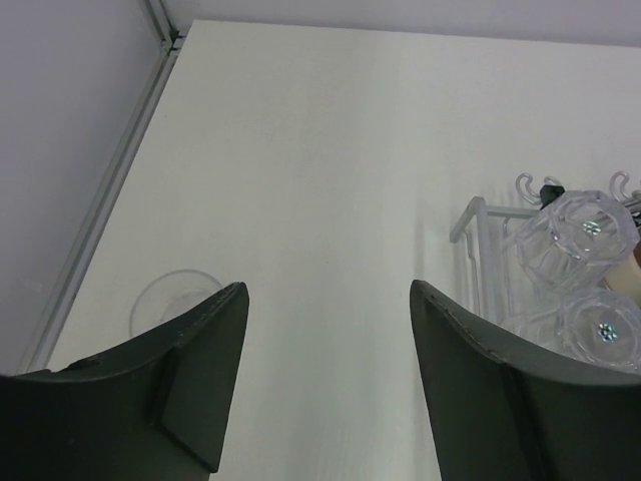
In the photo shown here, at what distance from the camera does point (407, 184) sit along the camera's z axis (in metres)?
0.48

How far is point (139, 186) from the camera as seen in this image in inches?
19.26

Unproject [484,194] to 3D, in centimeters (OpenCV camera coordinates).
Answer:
(19.1, -5.6, 46.9)

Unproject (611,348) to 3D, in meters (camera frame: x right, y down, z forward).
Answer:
(0.193, 0.072, 0.261)

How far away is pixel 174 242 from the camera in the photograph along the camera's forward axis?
0.45 m

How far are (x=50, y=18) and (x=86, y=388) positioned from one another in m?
0.54

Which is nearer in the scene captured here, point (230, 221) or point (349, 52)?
point (230, 221)

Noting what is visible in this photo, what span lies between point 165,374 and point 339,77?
0.56 m

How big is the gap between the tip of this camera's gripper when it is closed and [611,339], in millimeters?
230

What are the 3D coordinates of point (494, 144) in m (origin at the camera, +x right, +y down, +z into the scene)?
(0.218, -0.124, 0.502)

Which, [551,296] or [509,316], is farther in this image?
[509,316]

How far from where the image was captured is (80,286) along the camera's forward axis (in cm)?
43.7

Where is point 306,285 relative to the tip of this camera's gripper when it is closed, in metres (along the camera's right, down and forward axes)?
(-0.021, 0.028, 0.275)

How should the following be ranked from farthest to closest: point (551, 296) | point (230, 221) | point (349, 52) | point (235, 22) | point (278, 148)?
point (235, 22) → point (349, 52) → point (278, 148) → point (230, 221) → point (551, 296)

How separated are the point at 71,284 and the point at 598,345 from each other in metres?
0.51

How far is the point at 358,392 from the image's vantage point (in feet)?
1.23

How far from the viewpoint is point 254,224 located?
0.46m

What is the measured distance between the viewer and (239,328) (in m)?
0.14

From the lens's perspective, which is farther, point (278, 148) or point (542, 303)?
point (278, 148)

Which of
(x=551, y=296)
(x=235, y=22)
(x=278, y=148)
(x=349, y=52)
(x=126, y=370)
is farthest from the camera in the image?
(x=235, y=22)

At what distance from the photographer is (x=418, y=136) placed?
0.51 m

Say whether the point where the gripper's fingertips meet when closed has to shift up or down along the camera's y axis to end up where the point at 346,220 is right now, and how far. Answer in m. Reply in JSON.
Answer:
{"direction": "up", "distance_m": 0.043}

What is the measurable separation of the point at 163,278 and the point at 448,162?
365 mm

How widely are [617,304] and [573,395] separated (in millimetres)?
286

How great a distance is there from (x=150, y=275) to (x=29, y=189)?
16.3 cm

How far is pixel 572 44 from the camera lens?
22.97 inches

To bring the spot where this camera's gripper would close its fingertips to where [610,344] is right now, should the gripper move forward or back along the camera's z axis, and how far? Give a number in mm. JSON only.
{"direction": "forward", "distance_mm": 113}
